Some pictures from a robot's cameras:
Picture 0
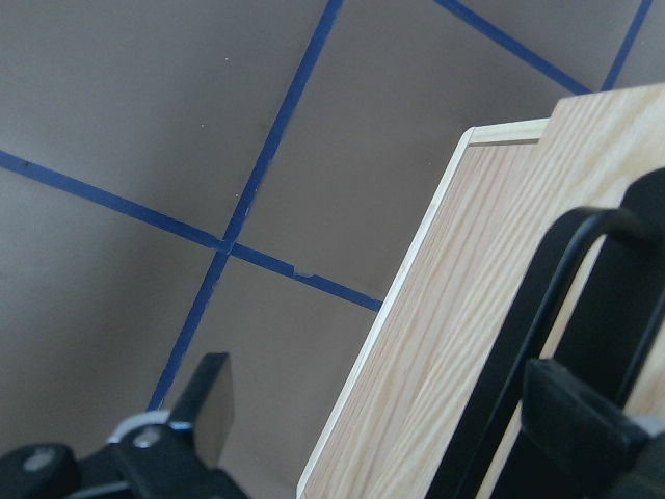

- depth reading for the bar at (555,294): 13.2 centimeters
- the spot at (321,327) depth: 38.4 centimeters
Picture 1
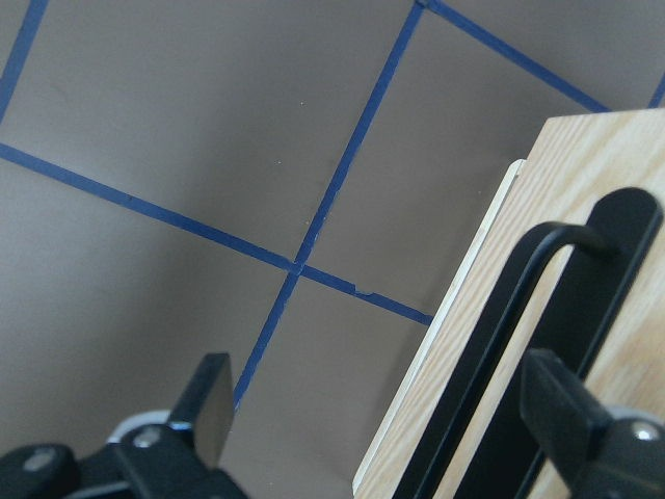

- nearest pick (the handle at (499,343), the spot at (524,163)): the handle at (499,343)
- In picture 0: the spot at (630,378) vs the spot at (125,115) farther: the spot at (125,115)
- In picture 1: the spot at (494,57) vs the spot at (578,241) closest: the spot at (578,241)
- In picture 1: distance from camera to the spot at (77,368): 37.7 centimeters
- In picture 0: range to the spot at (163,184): 33.5 centimeters
